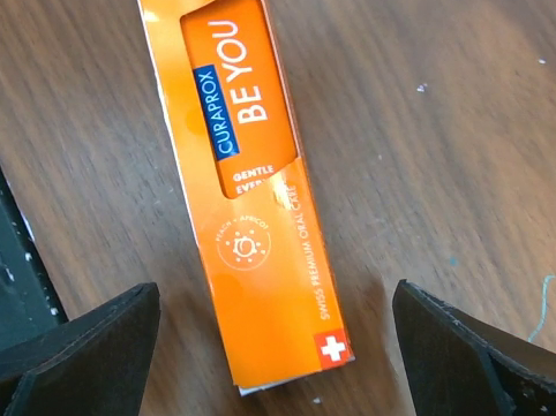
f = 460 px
- How much farther forward along the gripper's axis is the orange toothpaste carton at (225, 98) than the fingertips?
- About 4.5 centimeters
- Is the orange toothpaste carton left or right of the gripper, and by how much?
- Left by 1.6 centimeters
